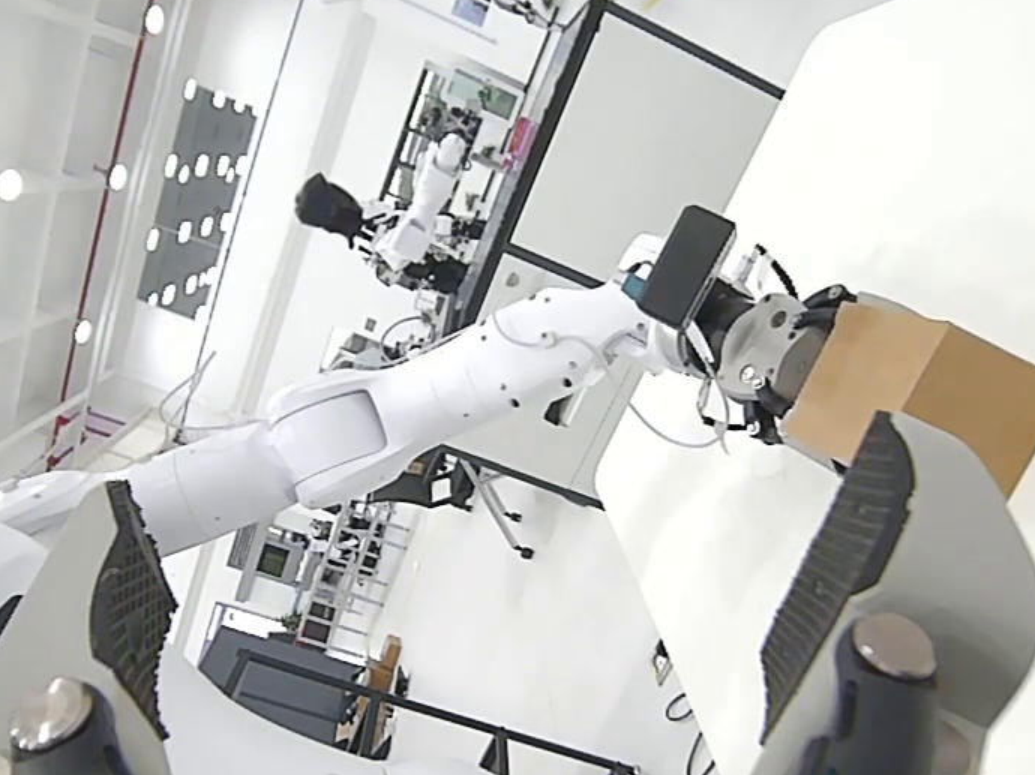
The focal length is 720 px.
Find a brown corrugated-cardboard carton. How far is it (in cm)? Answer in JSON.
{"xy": [884, 362], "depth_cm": 35.7}
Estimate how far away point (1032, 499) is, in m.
0.34
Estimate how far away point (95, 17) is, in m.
5.01
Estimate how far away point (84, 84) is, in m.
5.28
